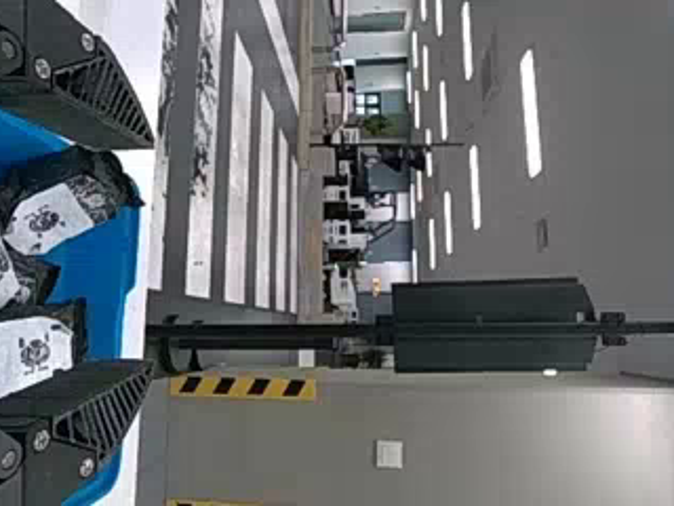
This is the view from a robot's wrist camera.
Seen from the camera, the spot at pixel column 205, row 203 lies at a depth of 10 ft.
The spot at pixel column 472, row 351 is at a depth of 6 ft.
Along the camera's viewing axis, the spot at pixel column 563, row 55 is 13 ft out.
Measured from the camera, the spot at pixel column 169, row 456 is 8 ft away.
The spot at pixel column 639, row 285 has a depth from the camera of 9 ft.
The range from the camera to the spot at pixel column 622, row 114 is 10 ft.
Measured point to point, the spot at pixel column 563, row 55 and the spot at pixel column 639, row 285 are 7 ft apart.
